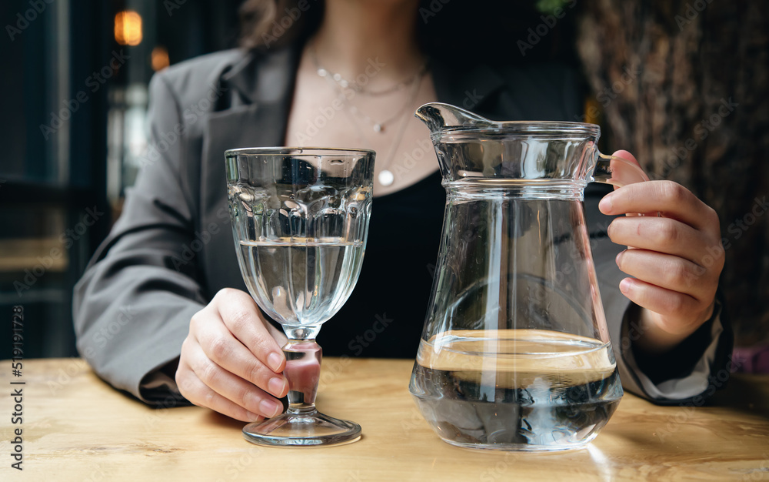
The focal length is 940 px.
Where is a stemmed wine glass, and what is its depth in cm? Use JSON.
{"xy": [301, 262], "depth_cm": 50.8}
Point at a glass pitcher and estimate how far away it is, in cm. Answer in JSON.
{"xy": [517, 288], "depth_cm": 48.3}
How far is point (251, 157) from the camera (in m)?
0.503
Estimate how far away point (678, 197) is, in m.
0.517
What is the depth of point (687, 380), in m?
0.596
